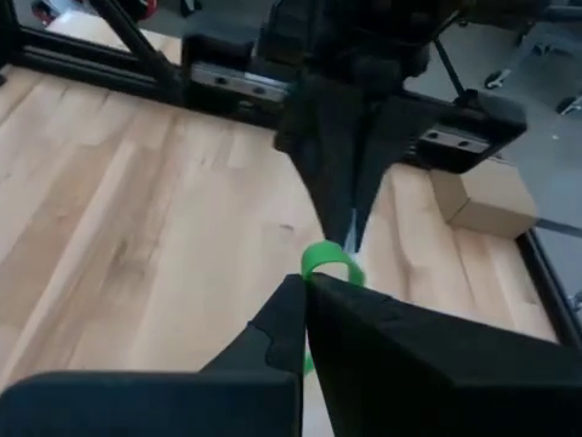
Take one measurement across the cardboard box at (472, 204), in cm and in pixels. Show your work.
Real size ≈ 11.9 cm
Endpoints: (440, 211), (528, 193)
Size in pixels = √((528 − 440)² + (211 − 193)²) = 90 px
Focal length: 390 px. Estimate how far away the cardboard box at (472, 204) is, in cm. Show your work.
Depth = focal length × real size ÷ size in pixels = 390 × 11.9 ÷ 90 = 51.6 cm
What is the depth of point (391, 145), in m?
0.190
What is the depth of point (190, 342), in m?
0.339
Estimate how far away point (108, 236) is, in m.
0.388
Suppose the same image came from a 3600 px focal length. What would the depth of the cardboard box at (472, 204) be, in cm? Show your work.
Depth = focal length × real size ÷ size in pixels = 3600 × 11.9 ÷ 90 = 476.0 cm
